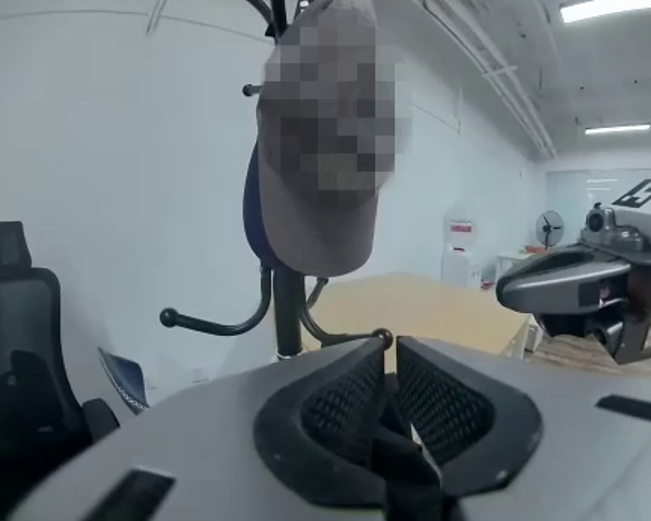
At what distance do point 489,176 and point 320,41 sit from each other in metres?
3.18

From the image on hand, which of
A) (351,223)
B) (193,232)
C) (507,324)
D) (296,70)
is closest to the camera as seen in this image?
(296,70)

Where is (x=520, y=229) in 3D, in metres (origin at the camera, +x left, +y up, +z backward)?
(-3.496, 0.450, -3.121)

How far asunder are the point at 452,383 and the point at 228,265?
1.21 m

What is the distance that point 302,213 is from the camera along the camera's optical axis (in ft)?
0.65

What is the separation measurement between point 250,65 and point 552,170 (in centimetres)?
573.0

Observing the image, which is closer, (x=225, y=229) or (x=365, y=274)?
(x=225, y=229)

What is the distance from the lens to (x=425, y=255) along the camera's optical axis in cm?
187.5

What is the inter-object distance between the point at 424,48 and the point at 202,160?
2210 mm

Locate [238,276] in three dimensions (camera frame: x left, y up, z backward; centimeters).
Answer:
(44.1, -8.6, -118.3)

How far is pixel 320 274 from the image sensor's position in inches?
9.13

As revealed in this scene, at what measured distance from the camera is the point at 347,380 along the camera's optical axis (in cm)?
8.4

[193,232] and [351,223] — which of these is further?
[193,232]

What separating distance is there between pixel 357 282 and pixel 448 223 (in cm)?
114.1

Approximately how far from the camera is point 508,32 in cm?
136.6

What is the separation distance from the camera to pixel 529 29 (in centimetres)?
115.8

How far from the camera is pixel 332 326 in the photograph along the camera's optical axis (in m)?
0.90

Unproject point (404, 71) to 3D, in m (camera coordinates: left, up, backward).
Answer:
(-0.592, 1.591, -1.421)

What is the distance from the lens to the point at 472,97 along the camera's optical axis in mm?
1924

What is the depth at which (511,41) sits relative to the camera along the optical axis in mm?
1488

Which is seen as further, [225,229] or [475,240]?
[475,240]

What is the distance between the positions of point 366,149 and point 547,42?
4.06 metres

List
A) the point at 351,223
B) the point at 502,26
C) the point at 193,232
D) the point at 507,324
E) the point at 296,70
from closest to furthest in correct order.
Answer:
the point at 296,70 → the point at 351,223 → the point at 507,324 → the point at 193,232 → the point at 502,26
